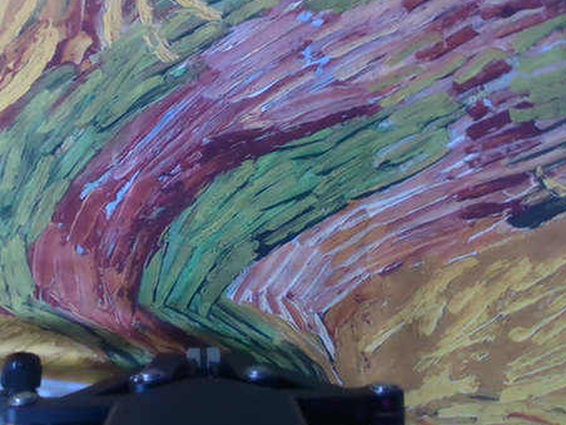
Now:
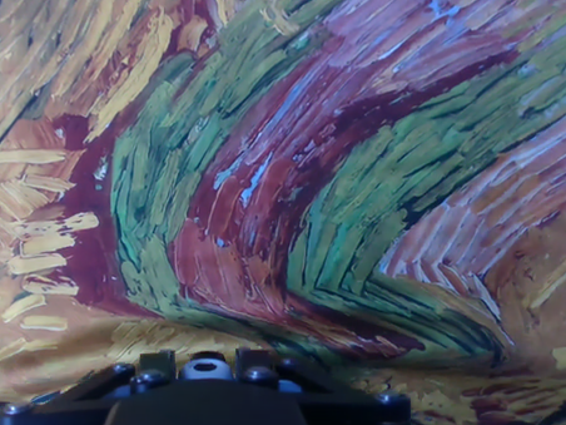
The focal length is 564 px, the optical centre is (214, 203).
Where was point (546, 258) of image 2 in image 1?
[384, 306]
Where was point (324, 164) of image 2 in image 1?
[188, 189]
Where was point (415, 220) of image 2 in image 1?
[265, 252]
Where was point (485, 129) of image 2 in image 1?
[340, 175]
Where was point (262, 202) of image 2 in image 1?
[124, 216]
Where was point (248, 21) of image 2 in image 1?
[131, 44]
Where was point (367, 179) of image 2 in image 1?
[226, 208]
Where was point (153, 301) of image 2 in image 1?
[7, 298]
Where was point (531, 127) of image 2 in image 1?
[385, 179]
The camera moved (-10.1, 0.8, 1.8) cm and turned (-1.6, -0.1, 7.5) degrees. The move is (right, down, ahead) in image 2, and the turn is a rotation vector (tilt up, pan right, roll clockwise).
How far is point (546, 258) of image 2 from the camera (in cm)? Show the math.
In image 1: (384, 306)
Lens distortion: small
Corrected for the turn = (384, 306) rotated by (1.6, 0.1, -7.5) degrees = (395, 267)
Parallax in x = 395 − 546 = -151 px
Pixels from centre = 395 − 214 = 181 px
Depth = (focal length × move right − pixels from centre × move ahead) / parallax = (564 × (-10.1) − 181 × 1.8) / (-151) = (-5696.4 − 325.8) / (-151) = -6022.2 / (-151) = 39.9 cm
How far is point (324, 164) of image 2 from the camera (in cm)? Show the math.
In image 1: (188, 189)
Lens distortion: small
Corrected for the turn = (188, 189) rotated by (1.6, 0.1, -7.5) degrees = (186, 177)
Parallax in x = 186 − 324 = -138 px
Pixels from centre = 186 − 214 = -28 px
Depth = (focal length × move right − pixels from centre × move ahead) / parallax = (564 × (-10.1) − (-28) × 1.8) / (-138) = (-5696.4 − (-50.4)) / (-138) = -5646 / (-138) = 40.9 cm
